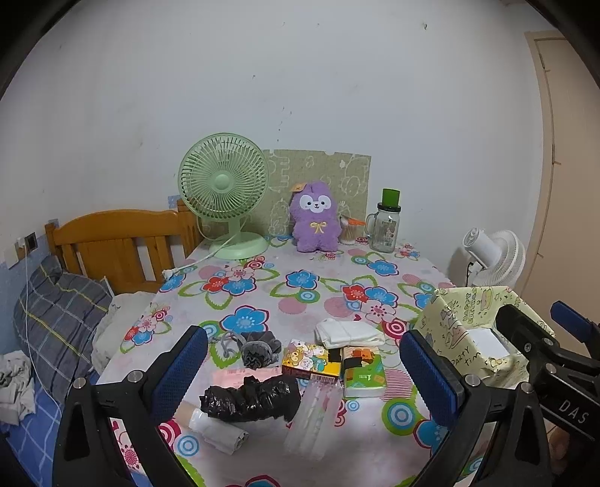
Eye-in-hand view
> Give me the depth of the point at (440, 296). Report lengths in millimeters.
277 millimeters from the camera.
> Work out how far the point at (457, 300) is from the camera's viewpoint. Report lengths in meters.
Depth: 0.299 meters.
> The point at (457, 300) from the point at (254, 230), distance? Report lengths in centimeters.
They're about 63.4 centimeters apart.
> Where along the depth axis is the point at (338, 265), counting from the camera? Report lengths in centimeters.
Approximately 58.1 centimeters.
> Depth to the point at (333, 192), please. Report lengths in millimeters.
Depth: 725 millimeters.
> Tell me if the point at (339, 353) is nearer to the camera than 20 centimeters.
No.
